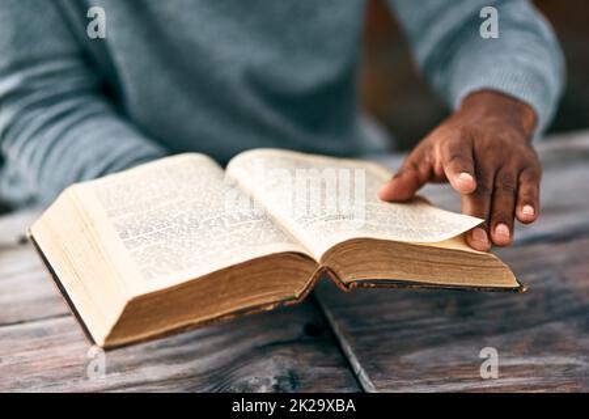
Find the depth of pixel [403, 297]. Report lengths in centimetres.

77.4

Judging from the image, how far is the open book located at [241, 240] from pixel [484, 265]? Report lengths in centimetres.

16.6

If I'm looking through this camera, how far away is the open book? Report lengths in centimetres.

65.9

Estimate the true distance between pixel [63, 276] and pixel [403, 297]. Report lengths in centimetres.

25.0

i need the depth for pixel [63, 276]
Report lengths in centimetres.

68.6

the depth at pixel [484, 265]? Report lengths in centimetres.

69.7

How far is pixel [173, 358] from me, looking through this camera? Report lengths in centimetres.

70.6

